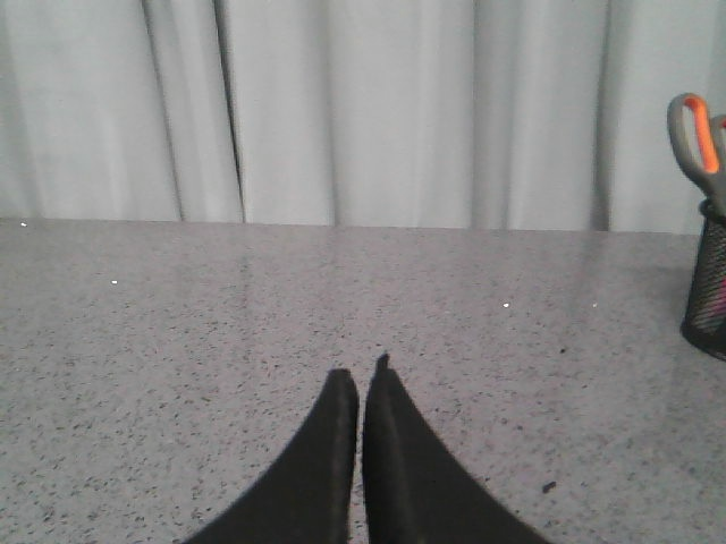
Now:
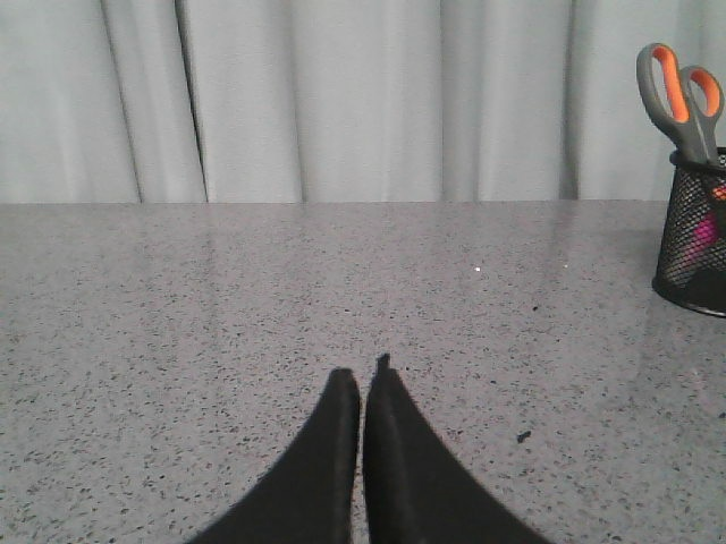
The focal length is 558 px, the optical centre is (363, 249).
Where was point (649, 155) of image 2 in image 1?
[682, 188]
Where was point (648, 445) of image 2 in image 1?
[669, 502]
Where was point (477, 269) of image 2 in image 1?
[505, 305]
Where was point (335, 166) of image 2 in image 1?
[368, 190]
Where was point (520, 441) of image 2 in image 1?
[545, 491]
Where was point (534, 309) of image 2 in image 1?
[562, 352]
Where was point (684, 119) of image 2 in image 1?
[715, 170]
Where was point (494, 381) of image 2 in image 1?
[520, 427]
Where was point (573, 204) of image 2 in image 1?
[603, 236]
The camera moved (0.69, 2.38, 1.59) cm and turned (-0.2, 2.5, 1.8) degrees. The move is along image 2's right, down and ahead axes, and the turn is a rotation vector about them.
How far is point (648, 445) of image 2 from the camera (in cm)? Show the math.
In image 1: (669, 502)
Lens distortion: small
With the camera's turn undone = (669, 502) rotated by (0.2, -2.5, -1.8) degrees = (645, 485)
Disparity in y = 485 − 445 = 40 px
Pixels from centre = 485 − 249 = 236 px
Depth = (focal length × move down − pixels from centre × move ahead) ÷ disparity = (558 × 2.38 − 236 × 1.59) ÷ 40 = (1328.04 − 375.24) ÷ 40 = 952.8 ÷ 40 = 23.8 cm
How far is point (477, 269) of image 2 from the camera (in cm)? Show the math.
In image 1: (505, 305)
Lens distortion: small
With the camera's turn undone = (505, 305) rotated by (0.2, -2.5, -1.8) degrees = (481, 298)
Disparity in y = 298 − 269 = 29 px
Pixels from centre = 298 − 249 = 49 px
Depth = (focal length × move down − pixels from centre × move ahead) ÷ disparity = (558 × 2.38 − 49 × 1.59) ÷ 29 = (1328.04 − 77.91) ÷ 29 = 1250.13 ÷ 29 = 43.1 cm
